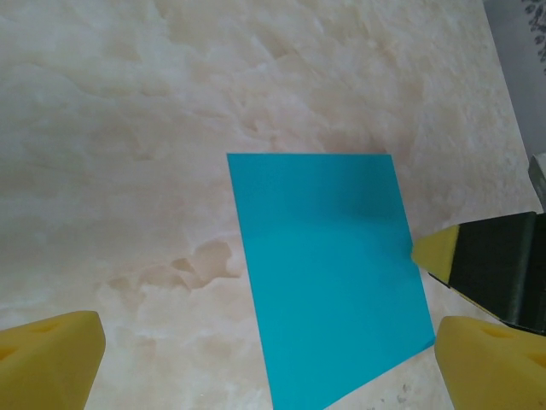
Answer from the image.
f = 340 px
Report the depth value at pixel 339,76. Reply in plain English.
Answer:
12.9 inches or so.
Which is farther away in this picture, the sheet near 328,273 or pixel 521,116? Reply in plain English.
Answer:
It would be pixel 521,116.
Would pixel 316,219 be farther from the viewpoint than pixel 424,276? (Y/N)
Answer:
N
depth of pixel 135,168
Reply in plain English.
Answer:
Its depth is about 8.0 inches.
